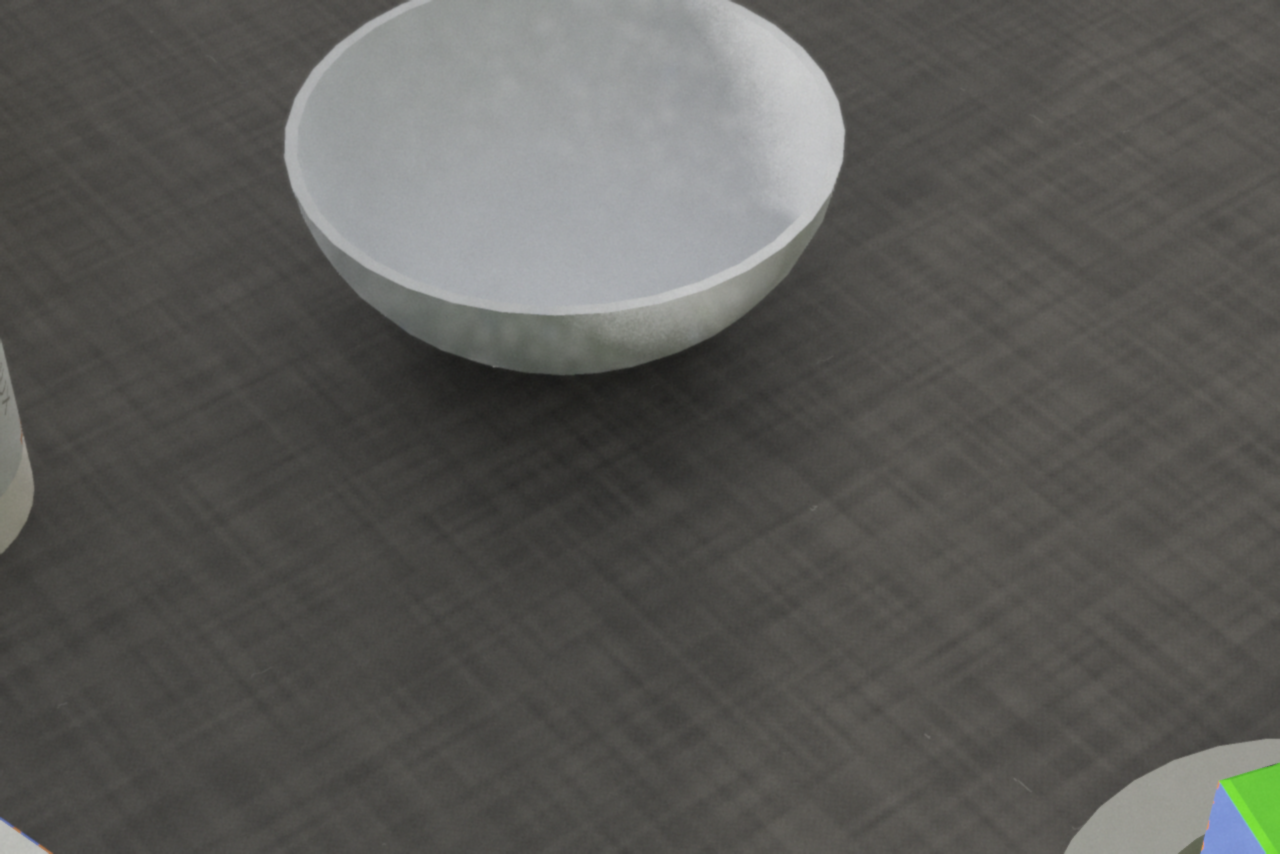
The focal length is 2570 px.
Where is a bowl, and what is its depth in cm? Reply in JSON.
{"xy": [564, 173], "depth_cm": 68.0}
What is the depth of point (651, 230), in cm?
66.5
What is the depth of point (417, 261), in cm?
65.2
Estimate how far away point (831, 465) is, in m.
0.61
